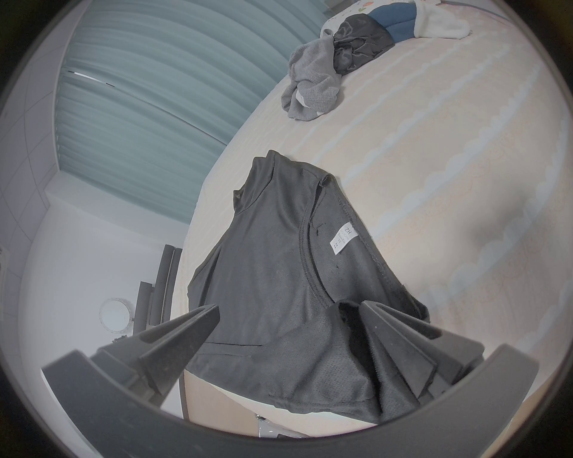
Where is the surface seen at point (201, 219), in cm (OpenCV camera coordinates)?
(-43.8, -4.8, 74.3)

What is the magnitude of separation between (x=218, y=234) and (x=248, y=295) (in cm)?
27.4

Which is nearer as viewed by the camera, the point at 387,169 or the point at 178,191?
the point at 387,169

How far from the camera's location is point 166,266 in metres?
1.88

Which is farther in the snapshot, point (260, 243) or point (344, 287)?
point (260, 243)

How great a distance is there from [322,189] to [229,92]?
4.870ft

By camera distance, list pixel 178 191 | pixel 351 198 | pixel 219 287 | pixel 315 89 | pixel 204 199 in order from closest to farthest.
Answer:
1. pixel 351 198
2. pixel 315 89
3. pixel 219 287
4. pixel 204 199
5. pixel 178 191

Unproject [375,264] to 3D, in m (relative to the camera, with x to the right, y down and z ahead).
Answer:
(0.077, 0.031, 0.119)

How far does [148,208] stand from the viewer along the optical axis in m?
1.87

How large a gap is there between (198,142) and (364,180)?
5.752ft

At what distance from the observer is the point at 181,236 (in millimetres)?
2241

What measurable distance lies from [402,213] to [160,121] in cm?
188.6

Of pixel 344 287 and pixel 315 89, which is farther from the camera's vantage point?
pixel 315 89

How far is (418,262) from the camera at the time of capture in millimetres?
98

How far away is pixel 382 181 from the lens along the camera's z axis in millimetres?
142

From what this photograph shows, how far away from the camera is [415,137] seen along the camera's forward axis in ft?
0.40

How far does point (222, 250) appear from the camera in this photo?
0.37 metres

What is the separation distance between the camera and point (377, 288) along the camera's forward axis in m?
0.11

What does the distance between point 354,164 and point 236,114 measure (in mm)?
1508

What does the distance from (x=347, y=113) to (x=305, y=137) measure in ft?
0.30

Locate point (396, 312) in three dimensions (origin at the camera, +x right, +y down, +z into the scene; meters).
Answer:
(0.059, 0.044, 0.065)

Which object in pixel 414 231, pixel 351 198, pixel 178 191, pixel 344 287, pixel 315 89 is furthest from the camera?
pixel 178 191

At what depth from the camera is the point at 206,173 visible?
5.530ft
